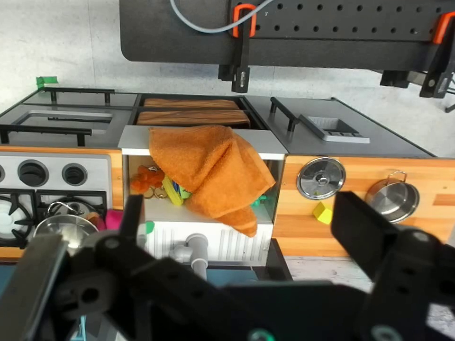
**Say the yellow-green block seen at (323, 212) is blown rightward. Does it drift toward the edge or the middle of the image?
(1) the edge
(2) the middle**
(1)

**A person stands in front of the camera, facing it. Which of their hands, left or right, is nearer to the silver lid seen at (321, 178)?
(1) right
(2) left**
(2)

